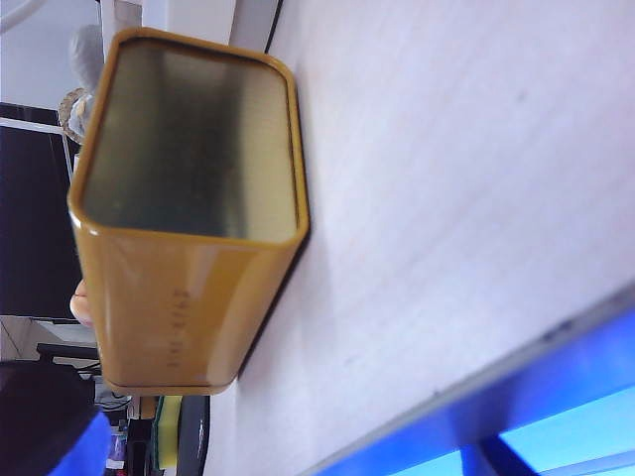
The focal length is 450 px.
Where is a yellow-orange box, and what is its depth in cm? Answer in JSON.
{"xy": [190, 207], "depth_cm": 11.8}
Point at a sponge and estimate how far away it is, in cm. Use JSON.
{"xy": [168, 432], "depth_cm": 63.7}
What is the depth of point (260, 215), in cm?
12.4
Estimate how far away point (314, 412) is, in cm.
11.2
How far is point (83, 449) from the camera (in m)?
0.083
